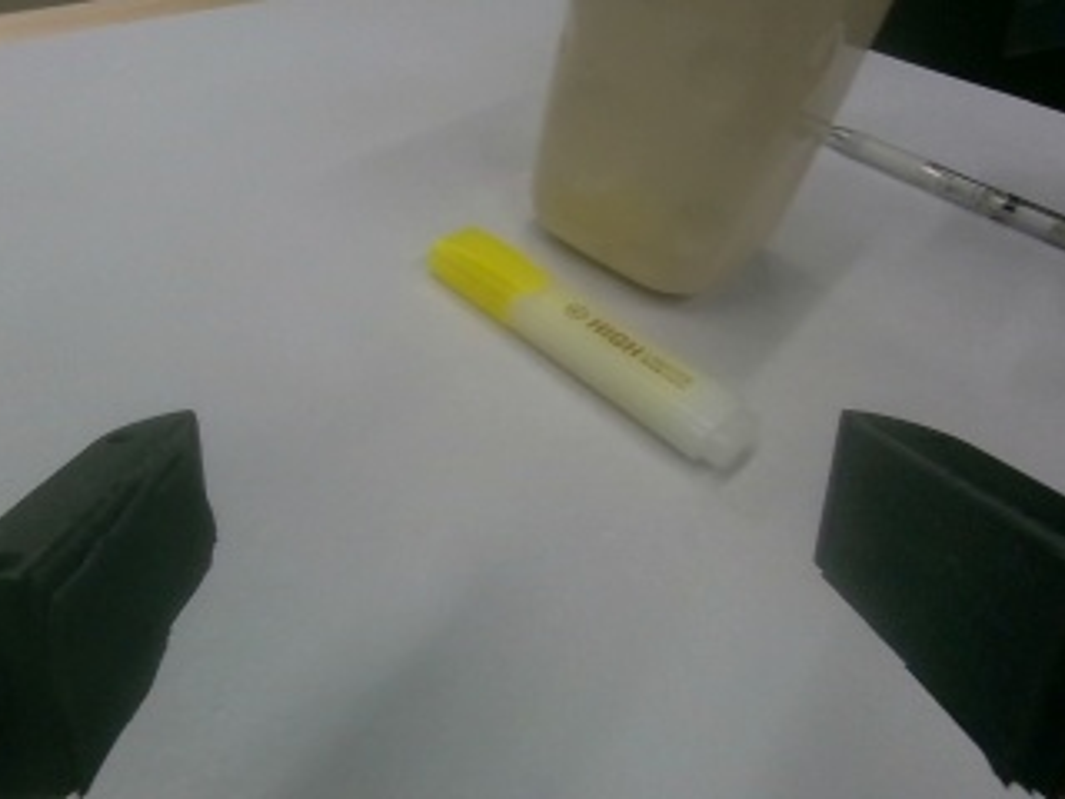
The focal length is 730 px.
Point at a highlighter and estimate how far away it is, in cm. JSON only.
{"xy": [687, 407], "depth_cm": 20.4}
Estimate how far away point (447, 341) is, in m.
0.23
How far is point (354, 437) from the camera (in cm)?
20.3
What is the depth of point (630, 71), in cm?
21.8
